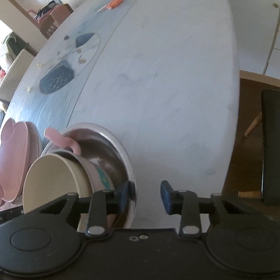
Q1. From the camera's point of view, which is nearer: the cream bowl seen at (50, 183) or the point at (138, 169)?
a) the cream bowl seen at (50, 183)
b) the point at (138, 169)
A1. a) the cream bowl seen at (50, 183)

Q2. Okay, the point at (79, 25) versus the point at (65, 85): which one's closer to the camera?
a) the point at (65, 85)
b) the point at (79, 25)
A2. a) the point at (65, 85)

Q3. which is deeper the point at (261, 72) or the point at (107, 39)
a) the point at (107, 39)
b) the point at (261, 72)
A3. b) the point at (261, 72)

